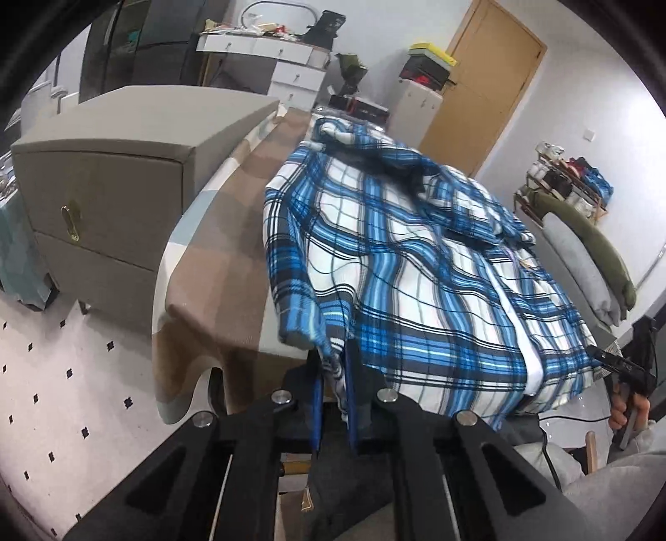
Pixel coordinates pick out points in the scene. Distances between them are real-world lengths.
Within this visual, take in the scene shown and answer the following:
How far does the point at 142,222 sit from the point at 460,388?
31.2 cm

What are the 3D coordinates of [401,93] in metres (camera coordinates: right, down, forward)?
(0.435, -1.215, 1.281)

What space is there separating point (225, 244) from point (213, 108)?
23.2cm

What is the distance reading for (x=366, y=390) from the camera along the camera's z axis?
8.3 cm

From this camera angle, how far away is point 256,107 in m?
0.290

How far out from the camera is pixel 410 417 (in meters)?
0.066

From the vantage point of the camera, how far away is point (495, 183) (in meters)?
1.776

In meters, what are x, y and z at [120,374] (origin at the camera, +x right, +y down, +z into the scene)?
(-0.459, 0.197, 0.386)

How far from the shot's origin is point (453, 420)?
0.210 feet

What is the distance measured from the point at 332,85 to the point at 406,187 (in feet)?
5.706

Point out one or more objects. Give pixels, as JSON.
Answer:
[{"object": "white dresser", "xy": [267, 46]}]

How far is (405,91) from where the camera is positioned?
122.2 centimetres

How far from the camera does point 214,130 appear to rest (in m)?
0.193

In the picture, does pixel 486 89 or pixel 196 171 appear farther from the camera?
pixel 486 89

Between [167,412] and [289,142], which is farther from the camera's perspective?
[289,142]

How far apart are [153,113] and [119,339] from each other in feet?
1.598

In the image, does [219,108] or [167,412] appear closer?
[167,412]

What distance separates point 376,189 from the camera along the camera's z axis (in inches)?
10.82
